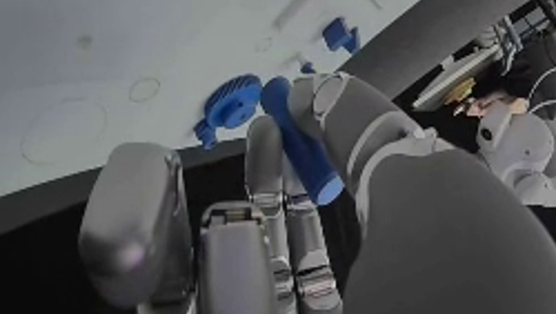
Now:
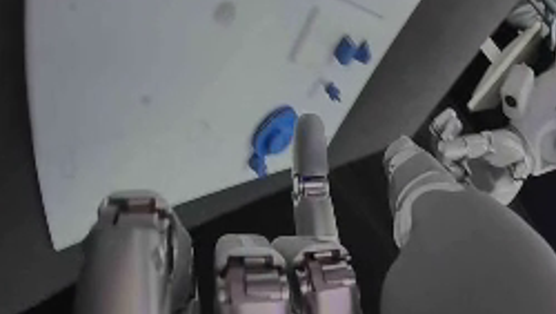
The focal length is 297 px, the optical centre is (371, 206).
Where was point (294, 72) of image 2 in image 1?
[274, 41]
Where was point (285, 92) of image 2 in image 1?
[257, 61]
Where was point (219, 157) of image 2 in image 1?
[162, 119]
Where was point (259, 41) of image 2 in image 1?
out of view
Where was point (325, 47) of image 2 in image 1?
[316, 24]
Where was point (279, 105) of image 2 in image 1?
[245, 74]
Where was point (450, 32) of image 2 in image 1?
[427, 39]
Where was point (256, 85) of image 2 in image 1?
[228, 48]
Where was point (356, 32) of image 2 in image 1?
[352, 16]
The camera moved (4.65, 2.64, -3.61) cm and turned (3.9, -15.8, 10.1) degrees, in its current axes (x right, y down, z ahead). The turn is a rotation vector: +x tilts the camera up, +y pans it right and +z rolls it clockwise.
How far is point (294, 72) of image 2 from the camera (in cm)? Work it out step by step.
Same point in image 1: (274, 41)
Lens distortion: too large to triangulate
Depth ≈ 29.0 cm
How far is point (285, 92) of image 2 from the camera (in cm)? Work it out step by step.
Same point in image 1: (257, 61)
Lens distortion: too large to triangulate
Depth ≈ 30.4 cm
